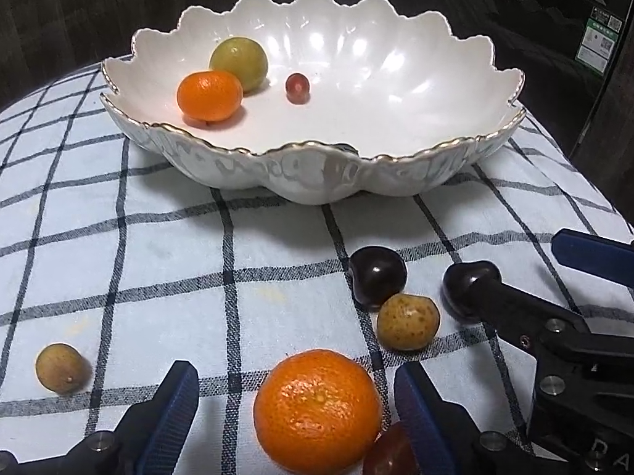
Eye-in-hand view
If the photo were rotated 90 degrees clockwise, which would be further right: the green-yellow fruit at (239, 63) or the speckled yellow fruit at (409, 320)?
a) the green-yellow fruit
b) the speckled yellow fruit
Answer:
a)
Sweeping the gripper from the image's left edge toward its right edge, which object does it meet first, the small brown fruit at (60, 368) or the large orange at (316, 413)?
a) the large orange
b) the small brown fruit
Answer:
b)
Which side of the small brown fruit at (60, 368) needs a block so the green-yellow fruit at (239, 63) can't slide sideways into it, left or right, from the camera's view?
a) left
b) right
Answer:
b)
Looking at a transparency of this image from the side where it reads correctly, is the checked cloth at (153, 259) to the right or left?
a) right
b) left
Answer:
b)
Suppose the gripper picks items starting from the bottom of the frame and working up. Which of the red grape at (298, 87) or the large orange at (316, 413) does it pick first?
a) the large orange
b) the red grape
Answer:
a)
